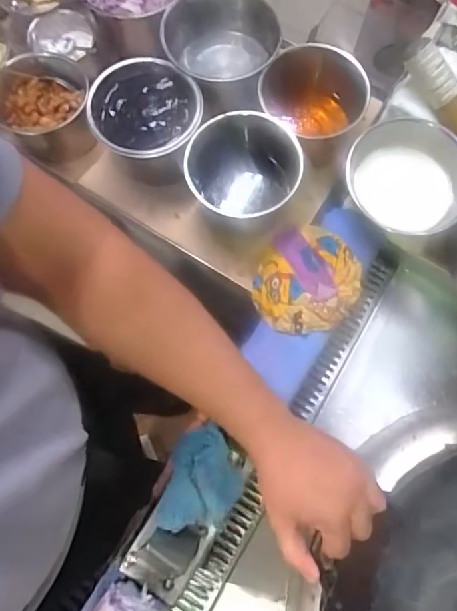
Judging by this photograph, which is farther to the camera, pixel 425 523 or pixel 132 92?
pixel 132 92

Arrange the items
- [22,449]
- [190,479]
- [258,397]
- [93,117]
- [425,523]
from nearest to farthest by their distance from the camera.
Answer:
[22,449] → [258,397] → [425,523] → [190,479] → [93,117]

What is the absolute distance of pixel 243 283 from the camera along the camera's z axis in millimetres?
690

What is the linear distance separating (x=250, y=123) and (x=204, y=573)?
23.82 inches

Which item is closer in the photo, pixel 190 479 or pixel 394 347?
pixel 190 479

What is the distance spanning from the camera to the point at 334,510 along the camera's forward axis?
0.409m

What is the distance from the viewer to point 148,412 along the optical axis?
54.38 inches

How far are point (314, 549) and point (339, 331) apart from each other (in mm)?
329

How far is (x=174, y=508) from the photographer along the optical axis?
1.863ft

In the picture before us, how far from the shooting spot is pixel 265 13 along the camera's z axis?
0.702 meters

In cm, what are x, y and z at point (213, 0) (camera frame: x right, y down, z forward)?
(-2.3, -47.5, 71.1)

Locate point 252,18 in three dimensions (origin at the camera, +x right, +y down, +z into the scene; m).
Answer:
(0.038, -0.448, 0.711)

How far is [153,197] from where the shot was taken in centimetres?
74.3

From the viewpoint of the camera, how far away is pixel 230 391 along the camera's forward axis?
406 millimetres

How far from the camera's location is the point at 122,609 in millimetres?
551

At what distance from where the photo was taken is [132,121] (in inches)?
26.17

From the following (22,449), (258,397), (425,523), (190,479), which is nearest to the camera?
(22,449)

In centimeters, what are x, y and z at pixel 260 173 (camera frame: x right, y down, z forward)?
(5.0, -19.9, 70.6)

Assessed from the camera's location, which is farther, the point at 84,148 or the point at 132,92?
the point at 84,148

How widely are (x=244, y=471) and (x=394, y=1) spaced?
4.633ft

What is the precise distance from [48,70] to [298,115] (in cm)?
37.8

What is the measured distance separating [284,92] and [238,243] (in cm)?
28.3

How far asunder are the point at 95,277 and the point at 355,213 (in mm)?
451
